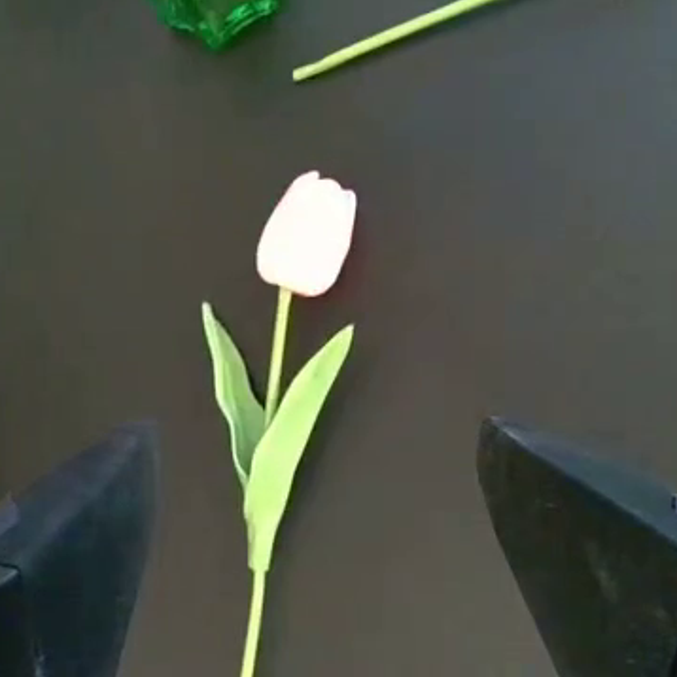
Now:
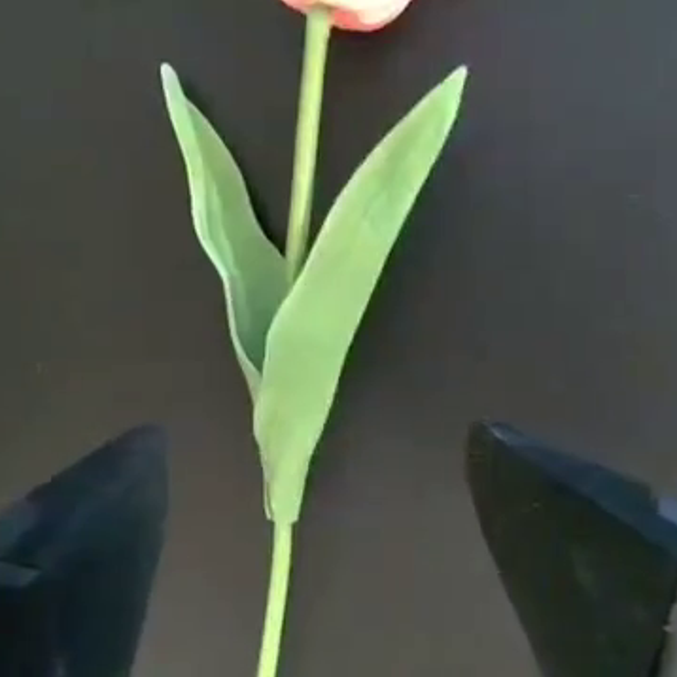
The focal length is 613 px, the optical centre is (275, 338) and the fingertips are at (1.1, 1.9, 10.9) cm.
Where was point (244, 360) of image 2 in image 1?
[239, 468]
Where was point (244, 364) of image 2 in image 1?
[239, 470]
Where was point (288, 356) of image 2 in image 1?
[264, 466]
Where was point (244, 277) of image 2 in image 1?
[241, 419]
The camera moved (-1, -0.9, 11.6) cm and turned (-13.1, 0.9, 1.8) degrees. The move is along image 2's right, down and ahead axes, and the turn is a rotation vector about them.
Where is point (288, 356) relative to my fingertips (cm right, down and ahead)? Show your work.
Match in image 1: (264, 466)
Lens distortion: small, but the shift is too small to rely on once the turn is undone
Depth ≈ 13.3 cm
Right of the camera = (x - centre x) * depth / focal length = (288 - 275) * 13.3 / 613 = 0.3 cm
Down from the camera = (y - centre y) * depth / focal length = (356 - 338) * 13.3 / 613 = 0.4 cm
From the fingertips = (right, down, depth) - fingertips = (0.3, 0.4, 13.3) - (1.1, 1.9, 10.9) = (-0.8, -1.5, 2.4) cm
Would the fingertips close on that exact spot? no
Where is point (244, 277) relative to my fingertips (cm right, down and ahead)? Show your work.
Match in image 1: (241, 419)
Lens distortion: small, but the shift is too small to rely on once the turn is undone
Depth ≈ 14.1 cm
Right of the camera = (x - centre x) * depth / focal length = (244 - 275) * 14.1 / 613 = -0.7 cm
Down from the camera = (y - centre y) * depth / focal length = (277 - 338) * 14.1 / 613 = -1.4 cm
From the fingertips = (right, down, depth) - fingertips = (-0.7, -1.4, 14.1) - (1.1, 1.9, 10.9) = (-1.8, -3.3, 3.2) cm
Would the fingertips close on that exact spot? no
